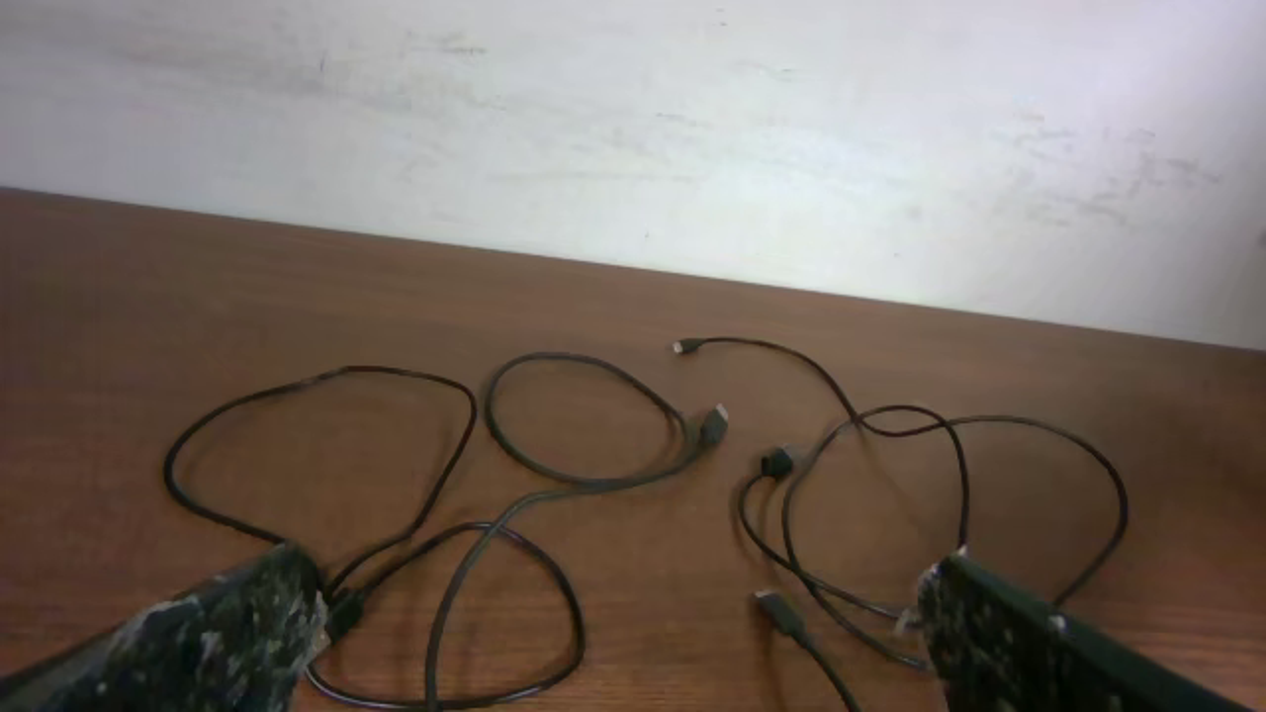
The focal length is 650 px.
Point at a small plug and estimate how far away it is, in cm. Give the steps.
Pixel: (772, 604)
Endpoints: (763, 592), (799, 636)
Size in pixels = sqrt((799 - 763)^2 + (636 - 592)^2) = 57 px
Real size ≈ 2.5 cm
Depth = focal length * real size / size in pixels = 650 * 2.5 / 57 = 28.5 cm
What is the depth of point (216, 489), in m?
0.307
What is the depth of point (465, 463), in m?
0.356
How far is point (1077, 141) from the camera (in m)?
0.626
